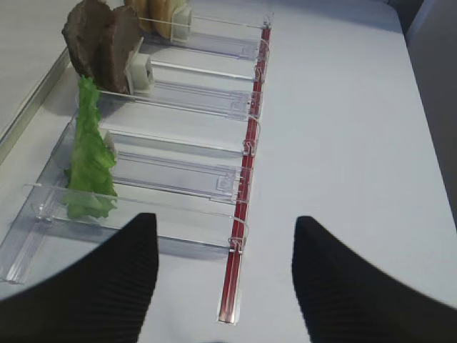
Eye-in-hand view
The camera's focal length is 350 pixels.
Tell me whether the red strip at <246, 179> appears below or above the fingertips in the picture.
In the picture, the red strip at <246, 179> is above the fingertips.
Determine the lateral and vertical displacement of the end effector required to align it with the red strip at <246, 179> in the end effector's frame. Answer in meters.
It's 0.018 m right and 0.075 m down.
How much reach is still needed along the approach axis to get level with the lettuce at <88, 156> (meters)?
0.139 m along the approach axis.
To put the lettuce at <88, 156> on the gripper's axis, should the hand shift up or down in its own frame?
It's down in the gripper's frame.
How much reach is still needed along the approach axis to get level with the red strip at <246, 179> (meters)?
0.208 m along the approach axis.
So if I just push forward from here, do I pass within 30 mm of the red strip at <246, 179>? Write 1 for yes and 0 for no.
0
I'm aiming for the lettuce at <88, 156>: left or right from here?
From what I can see, left.
